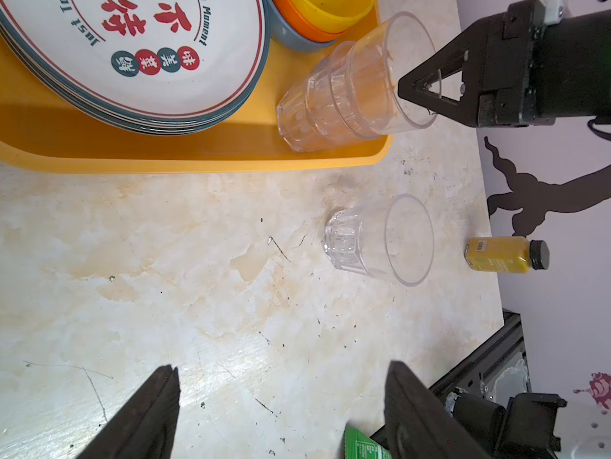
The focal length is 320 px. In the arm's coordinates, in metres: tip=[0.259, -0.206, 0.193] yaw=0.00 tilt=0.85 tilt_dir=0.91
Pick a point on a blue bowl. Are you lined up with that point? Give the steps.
Blue bowl: at (284, 33)
Spot straight below the gripper: (137, 311)
Error right in the picture ≈ 0.110 m
Error up in the picture ≈ 0.238 m
Picture right, in the arm's axes = (cos(yaw), sin(yaw)) = (cos(0.00), sin(0.00)) = (1.000, 0.000)
Picture up, in the arm's axes = (-sin(yaw), cos(yaw)) = (0.000, 1.000)
Move = error right · picture right + error up · picture up = 0.110 · (1.000, 0.000) + 0.238 · (0.000, 1.000) = (0.110, 0.238) m
Goal = tip + move = (0.259, -0.206) + (0.110, 0.238) = (0.369, 0.032) m
Distance to move = √(0.110² + 0.238²) = 0.262 m
Lined up (within 0.02 m)? 0.262 ≥ 0.02, so no
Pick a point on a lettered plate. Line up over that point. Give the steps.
Lettered plate: at (134, 17)
Spot straight below the gripper: (137, 311)
Error right in the picture ≈ -0.023 m
Error up in the picture ≈ 0.201 m
Picture right, in the arm's axes = (cos(yaw), sin(yaw)) = (cos(0.00), sin(0.00)) = (1.000, 0.000)
Picture up, in the arm's axes = (-sin(yaw), cos(yaw)) = (0.000, 1.000)
Move = error right · picture right + error up · picture up = -0.023 · (1.000, 0.000) + 0.201 · (0.000, 1.000) = (-0.023, 0.201) m
Goal = tip + move = (0.259, -0.206) + (-0.023, 0.201) = (0.236, -0.005) m
Distance to move = √((-0.023)² + 0.201²) = 0.202 m
Lined up to begin with (within 0.02 m)? 0.202 ≥ 0.02, so no
